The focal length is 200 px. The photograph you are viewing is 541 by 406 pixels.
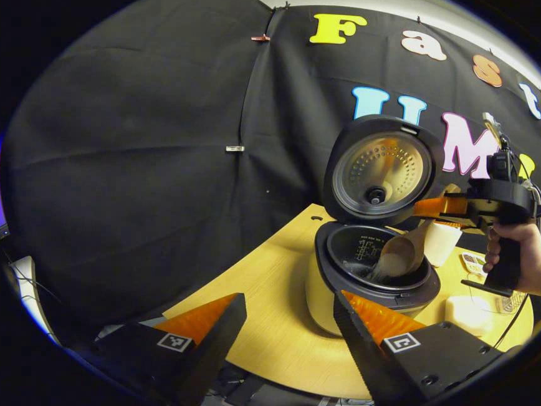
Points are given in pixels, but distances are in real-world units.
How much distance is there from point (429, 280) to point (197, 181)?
2.750ft

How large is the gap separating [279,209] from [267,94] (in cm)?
67.7

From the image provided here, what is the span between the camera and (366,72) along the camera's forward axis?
0.636m

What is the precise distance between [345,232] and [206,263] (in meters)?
0.824

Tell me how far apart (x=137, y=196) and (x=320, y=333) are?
67.4 centimetres

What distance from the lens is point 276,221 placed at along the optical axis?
105.0 centimetres

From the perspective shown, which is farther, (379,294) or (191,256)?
(191,256)

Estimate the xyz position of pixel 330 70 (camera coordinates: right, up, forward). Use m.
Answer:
(0.257, 0.712, 0.707)

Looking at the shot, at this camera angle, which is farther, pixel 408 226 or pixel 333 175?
pixel 408 226

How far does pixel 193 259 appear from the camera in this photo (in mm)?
888

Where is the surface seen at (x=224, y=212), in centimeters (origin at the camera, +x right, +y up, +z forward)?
(-24.0, -5.7, 100.4)

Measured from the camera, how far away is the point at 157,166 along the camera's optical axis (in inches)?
23.77

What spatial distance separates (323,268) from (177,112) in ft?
2.306

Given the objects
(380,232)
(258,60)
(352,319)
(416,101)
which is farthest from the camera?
(258,60)

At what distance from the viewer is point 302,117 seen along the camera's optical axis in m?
0.824

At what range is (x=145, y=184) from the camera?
0.583m

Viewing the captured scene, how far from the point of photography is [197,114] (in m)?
0.667

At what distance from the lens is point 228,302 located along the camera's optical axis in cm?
12.2

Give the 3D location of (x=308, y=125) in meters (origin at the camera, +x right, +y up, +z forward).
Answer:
(0.163, 0.397, 0.825)

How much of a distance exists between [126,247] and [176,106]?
0.585 m

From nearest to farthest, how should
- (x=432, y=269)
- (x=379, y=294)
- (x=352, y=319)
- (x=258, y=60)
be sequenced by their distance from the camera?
(x=352, y=319)
(x=379, y=294)
(x=432, y=269)
(x=258, y=60)

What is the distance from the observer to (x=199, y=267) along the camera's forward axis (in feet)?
3.074

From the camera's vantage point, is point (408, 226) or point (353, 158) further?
point (408, 226)
